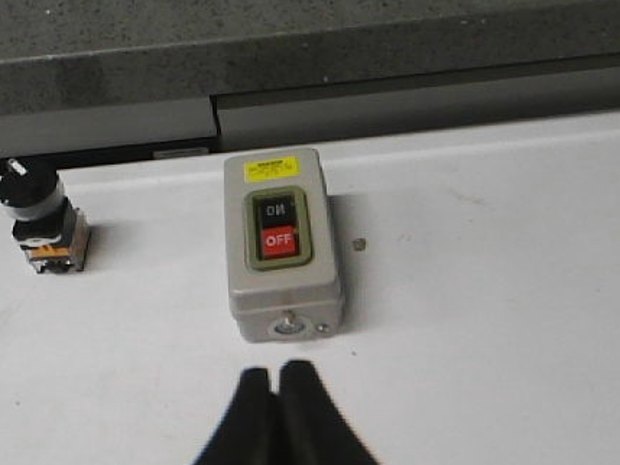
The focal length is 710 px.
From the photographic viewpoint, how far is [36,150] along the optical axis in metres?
0.490

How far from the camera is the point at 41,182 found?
15.32 inches

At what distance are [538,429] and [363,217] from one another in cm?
16.0

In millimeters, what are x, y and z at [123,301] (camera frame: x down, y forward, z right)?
(41, 416, -110)

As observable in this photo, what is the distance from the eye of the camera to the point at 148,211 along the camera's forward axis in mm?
460

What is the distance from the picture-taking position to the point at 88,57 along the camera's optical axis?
0.415 m

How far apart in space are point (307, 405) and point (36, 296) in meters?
0.364

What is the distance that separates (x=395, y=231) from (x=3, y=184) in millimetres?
230

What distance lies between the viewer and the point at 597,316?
39.2 cm

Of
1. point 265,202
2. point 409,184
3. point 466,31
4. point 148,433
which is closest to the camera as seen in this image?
point 148,433

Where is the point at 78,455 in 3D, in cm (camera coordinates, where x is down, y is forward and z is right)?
(11.3, 35.7, -11.7)

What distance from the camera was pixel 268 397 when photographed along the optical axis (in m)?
0.098

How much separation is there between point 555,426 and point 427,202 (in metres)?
0.156

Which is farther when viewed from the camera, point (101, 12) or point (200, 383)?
point (101, 12)

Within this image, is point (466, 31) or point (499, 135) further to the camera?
point (499, 135)

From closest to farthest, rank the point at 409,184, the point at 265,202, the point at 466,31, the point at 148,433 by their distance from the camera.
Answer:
the point at 148,433 → the point at 265,202 → the point at 466,31 → the point at 409,184

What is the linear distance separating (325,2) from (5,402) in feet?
0.968

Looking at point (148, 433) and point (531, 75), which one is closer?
point (148, 433)

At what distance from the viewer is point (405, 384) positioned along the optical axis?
0.372 m

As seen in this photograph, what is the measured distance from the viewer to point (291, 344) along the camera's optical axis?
1.287 feet

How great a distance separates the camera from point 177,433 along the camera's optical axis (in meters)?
0.362

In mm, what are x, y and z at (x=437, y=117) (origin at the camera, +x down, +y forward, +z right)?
(-78, 491, 87)

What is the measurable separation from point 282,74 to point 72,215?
154 millimetres
